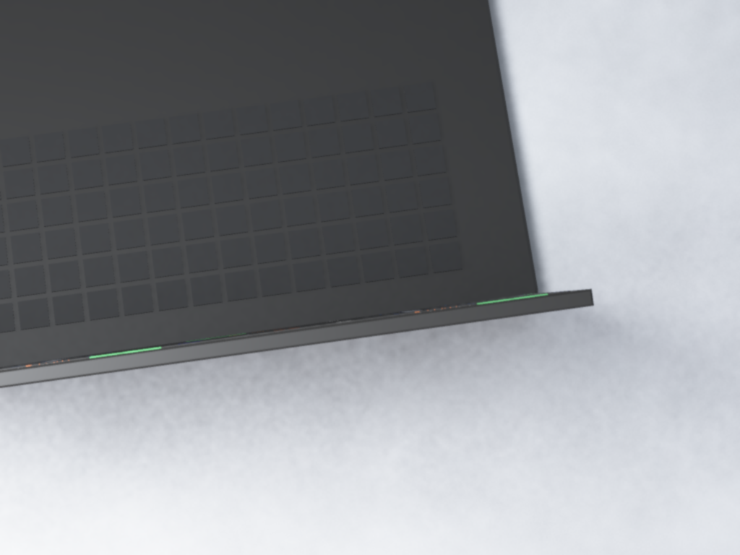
how far away is the laptop @ x=251, y=180 from the camera in this shot

About 4.5 feet

Is point x=523, y=274 more than 3 feet from where the picture was taken? Yes or no?

Yes

Work out how far point x=113, y=56 is from the camera's viewpoint.

About 4.5 feet

Tell me how far into the scene point x=71, y=311 sits, measured from the camera.

About 4.4 feet

